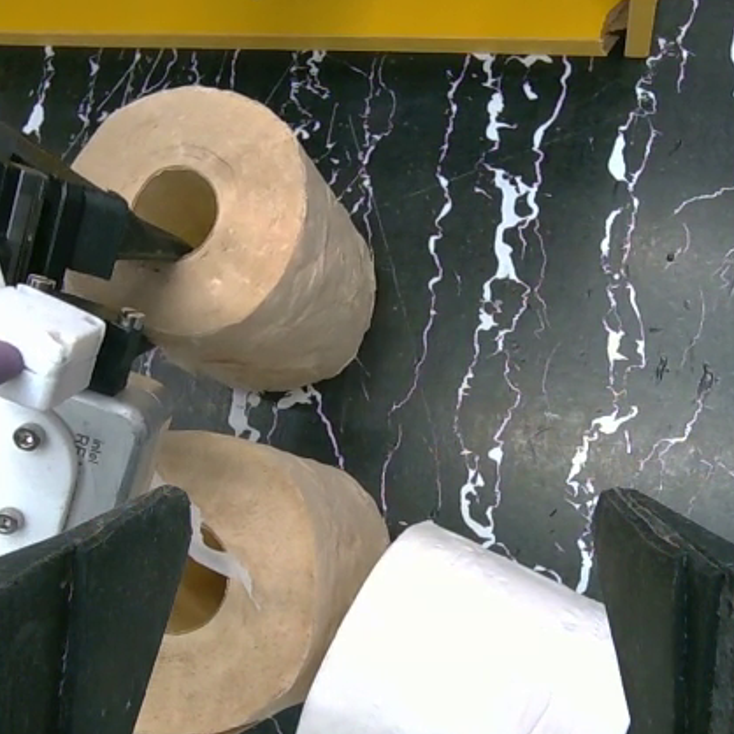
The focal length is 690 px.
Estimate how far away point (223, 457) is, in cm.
25.5
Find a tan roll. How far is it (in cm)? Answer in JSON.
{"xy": [264, 309], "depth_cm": 26.6}
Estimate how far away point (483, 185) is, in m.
0.369
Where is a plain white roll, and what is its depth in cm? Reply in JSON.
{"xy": [467, 710], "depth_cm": 22.5}
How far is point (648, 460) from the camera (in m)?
0.326
